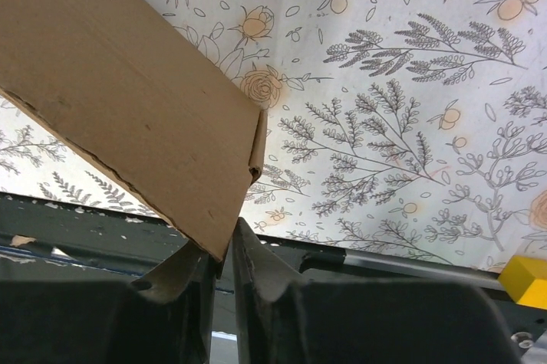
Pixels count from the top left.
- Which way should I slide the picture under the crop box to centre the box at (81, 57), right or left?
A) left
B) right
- B
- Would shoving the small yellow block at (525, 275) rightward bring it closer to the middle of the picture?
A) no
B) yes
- A
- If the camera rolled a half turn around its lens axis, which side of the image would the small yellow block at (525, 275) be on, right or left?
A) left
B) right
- A
